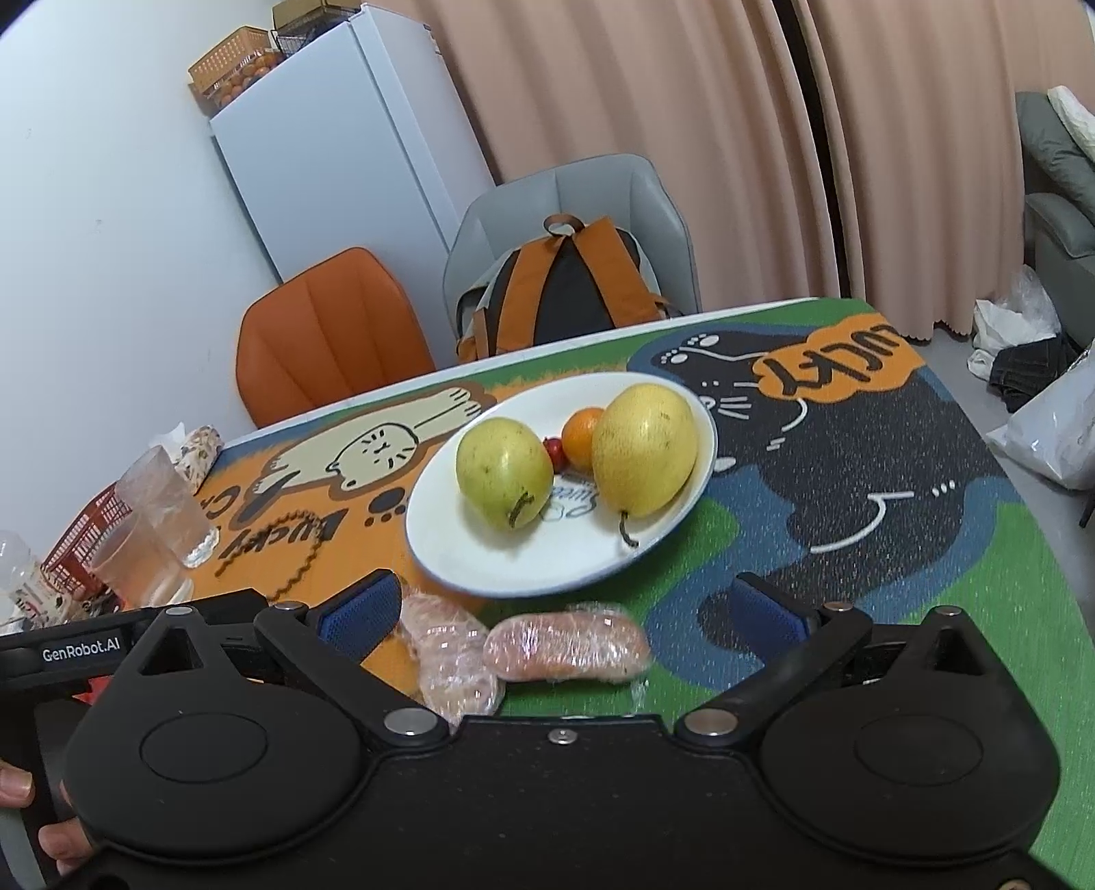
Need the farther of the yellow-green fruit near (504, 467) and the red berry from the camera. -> The red berry, it's more distant.
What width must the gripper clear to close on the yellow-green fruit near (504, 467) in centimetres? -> I'd say 5.8 cm.
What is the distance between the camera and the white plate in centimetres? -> Estimated at 30.6 cm.
